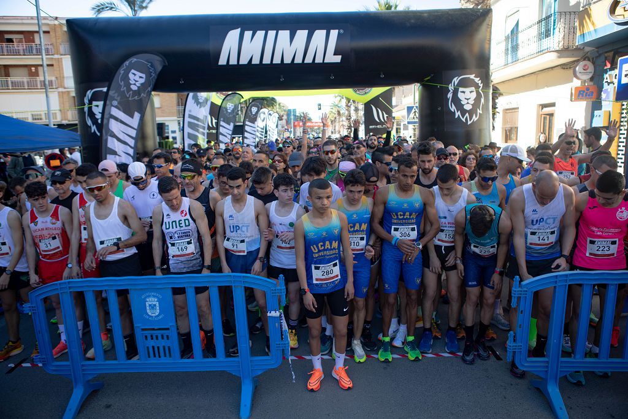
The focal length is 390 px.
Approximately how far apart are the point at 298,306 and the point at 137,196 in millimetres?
2246

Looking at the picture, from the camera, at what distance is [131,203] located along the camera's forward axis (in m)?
4.53

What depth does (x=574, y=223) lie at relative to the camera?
3457 mm

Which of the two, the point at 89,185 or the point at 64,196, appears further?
the point at 64,196

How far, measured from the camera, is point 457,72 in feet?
30.0

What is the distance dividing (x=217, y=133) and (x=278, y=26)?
8.46m

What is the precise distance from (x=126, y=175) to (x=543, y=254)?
6076 mm

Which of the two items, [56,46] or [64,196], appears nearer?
[64,196]

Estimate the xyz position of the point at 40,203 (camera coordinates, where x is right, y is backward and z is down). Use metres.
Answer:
(-2.71, -3.92, -0.05)

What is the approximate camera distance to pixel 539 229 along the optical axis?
11.6 feet

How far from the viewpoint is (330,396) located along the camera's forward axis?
128 inches

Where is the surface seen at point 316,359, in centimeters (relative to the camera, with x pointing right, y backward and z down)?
(2, -345, 131)

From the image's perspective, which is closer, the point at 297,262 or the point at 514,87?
the point at 297,262

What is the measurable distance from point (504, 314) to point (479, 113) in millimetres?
6046

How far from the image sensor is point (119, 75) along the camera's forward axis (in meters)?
8.51

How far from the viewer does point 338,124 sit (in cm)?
7962

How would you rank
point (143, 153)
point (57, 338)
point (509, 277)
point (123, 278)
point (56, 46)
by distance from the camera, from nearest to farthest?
point (123, 278), point (509, 277), point (57, 338), point (143, 153), point (56, 46)

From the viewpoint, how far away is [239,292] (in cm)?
306

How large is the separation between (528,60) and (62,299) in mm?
17744

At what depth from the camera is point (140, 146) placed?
33.4 feet

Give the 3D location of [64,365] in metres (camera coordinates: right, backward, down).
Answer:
(-2.07, -3.28, 1.30)

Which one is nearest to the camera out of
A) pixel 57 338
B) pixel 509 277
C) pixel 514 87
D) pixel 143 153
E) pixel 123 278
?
pixel 123 278

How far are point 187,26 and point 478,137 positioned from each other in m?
7.19
